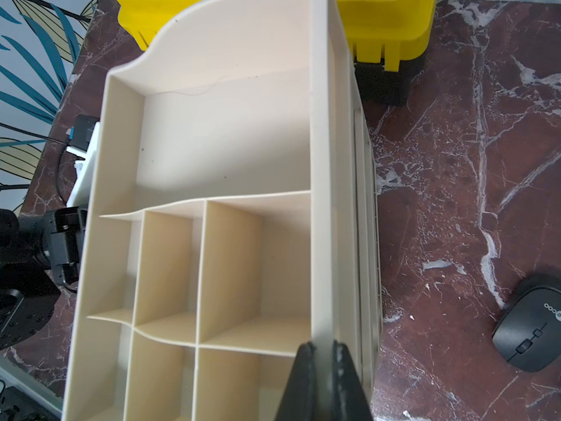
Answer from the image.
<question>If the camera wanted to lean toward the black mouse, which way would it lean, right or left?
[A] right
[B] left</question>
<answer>A</answer>
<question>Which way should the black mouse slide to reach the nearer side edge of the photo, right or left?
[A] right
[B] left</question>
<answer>A</answer>
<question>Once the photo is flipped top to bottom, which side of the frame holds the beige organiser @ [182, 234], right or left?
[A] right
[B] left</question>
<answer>B</answer>
